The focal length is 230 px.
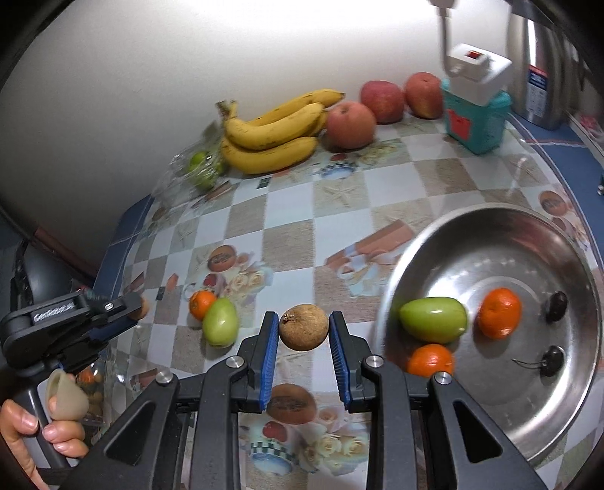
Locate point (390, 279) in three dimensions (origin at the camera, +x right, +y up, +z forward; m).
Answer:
(0.070, -0.016, 0.171)

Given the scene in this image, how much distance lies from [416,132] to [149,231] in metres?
0.562

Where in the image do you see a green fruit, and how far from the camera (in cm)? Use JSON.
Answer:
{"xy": [433, 320], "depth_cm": 14.3}

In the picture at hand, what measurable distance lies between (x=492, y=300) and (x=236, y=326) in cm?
23.6

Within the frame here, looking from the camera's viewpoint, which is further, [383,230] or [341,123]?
[341,123]

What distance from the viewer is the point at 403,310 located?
16.1 centimetres

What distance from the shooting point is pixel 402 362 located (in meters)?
0.158

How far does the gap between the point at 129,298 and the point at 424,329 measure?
247 millimetres

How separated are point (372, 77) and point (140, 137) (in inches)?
21.25

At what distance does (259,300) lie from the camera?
0.249 metres

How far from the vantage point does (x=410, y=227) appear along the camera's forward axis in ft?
0.710

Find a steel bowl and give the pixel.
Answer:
(535, 445)

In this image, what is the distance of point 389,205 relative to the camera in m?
0.237

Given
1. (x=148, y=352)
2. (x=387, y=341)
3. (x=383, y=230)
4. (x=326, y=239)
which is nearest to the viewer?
(x=387, y=341)

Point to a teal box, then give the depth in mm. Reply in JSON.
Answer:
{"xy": [475, 120], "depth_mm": 178}

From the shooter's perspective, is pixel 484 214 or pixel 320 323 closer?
pixel 320 323

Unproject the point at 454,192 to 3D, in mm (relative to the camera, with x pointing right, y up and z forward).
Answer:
(172, 76, 210)

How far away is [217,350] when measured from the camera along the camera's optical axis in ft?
0.786

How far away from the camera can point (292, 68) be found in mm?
307

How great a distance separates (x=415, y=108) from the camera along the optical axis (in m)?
0.275
